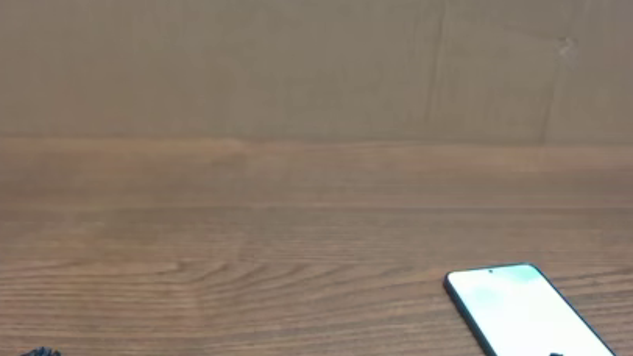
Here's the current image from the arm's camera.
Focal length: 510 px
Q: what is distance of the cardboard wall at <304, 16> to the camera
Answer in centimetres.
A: The cardboard wall at <304, 16> sits about 55.7 cm away.
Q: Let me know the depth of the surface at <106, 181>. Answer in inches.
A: Close to 19.8 in.
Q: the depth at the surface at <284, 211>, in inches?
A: Somewhere near 18.3 in.
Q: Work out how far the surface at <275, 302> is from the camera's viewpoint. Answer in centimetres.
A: Estimated at 35.8 cm.
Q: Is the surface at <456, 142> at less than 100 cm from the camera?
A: yep
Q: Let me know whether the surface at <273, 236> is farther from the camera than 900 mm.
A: nope
